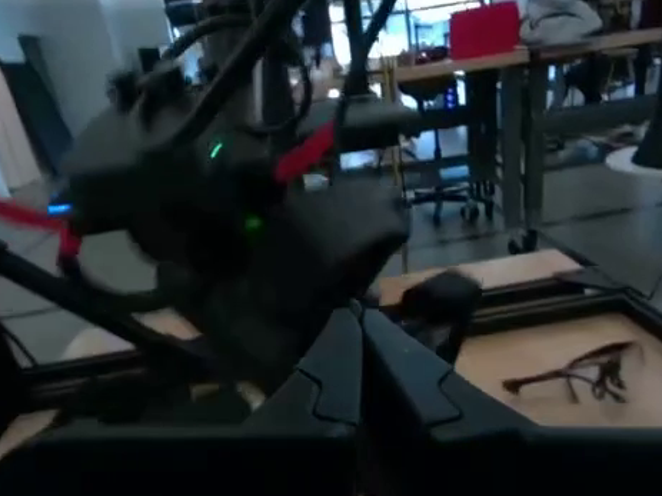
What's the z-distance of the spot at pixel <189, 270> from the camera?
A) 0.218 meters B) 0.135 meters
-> A
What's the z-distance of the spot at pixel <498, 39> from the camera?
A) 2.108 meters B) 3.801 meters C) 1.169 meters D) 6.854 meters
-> A
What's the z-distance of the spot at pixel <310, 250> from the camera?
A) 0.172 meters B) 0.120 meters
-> A
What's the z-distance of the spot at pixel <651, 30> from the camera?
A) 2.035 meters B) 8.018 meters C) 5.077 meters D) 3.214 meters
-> A
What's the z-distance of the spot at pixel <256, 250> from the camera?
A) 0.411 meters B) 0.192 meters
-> B
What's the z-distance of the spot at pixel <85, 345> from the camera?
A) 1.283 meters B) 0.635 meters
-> B
